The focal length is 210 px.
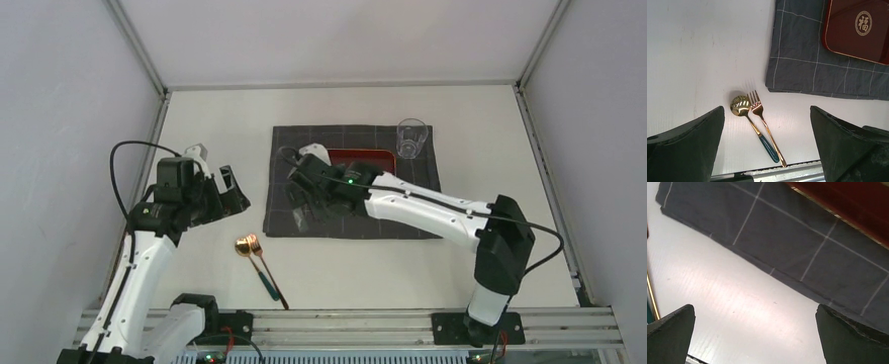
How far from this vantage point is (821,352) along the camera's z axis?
0.305m

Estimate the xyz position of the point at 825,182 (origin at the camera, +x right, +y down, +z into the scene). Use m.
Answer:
(0.065, -0.103, 0.246)

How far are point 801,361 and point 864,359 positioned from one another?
0.247 m

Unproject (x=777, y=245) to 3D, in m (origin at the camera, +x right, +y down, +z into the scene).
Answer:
(0.012, -0.034, 0.259)

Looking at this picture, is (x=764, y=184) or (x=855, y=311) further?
(x=855, y=311)

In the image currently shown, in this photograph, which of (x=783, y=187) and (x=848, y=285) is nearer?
(x=783, y=187)

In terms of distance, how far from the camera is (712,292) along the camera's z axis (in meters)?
0.286

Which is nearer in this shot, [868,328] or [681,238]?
[868,328]

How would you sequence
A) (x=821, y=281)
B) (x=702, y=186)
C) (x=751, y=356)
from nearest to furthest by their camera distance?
(x=702, y=186) < (x=821, y=281) < (x=751, y=356)

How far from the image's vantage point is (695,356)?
31.2 centimetres

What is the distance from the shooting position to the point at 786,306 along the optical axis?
11.36 inches

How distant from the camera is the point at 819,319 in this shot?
0.469 feet

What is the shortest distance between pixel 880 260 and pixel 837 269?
54 mm

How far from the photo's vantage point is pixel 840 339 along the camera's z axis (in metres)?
0.107

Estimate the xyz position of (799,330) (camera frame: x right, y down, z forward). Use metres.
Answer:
(0.045, 0.082, 0.297)

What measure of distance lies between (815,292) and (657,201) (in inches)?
8.98

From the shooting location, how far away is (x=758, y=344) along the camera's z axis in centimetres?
30.5

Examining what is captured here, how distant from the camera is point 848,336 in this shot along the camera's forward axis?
3.88 inches

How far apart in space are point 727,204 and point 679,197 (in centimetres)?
5.8

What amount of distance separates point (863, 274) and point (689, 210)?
23.1 cm

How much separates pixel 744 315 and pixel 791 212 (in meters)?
0.151

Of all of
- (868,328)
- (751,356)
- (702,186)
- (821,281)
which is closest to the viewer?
(868,328)

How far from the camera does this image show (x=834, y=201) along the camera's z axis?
250 millimetres
